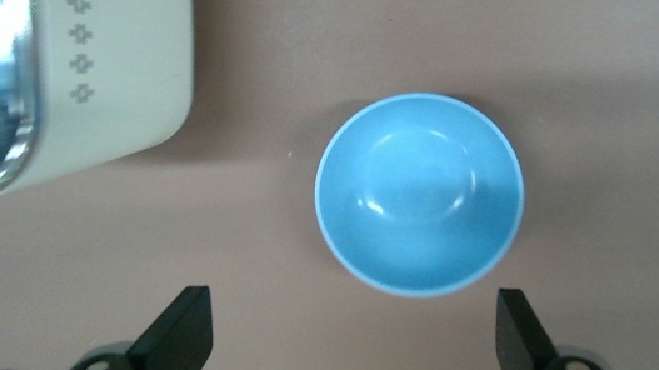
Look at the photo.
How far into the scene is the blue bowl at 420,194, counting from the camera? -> about 35.3 centimetres
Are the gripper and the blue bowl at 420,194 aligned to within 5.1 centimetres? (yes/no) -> yes
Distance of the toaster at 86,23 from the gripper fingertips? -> about 17.4 centimetres
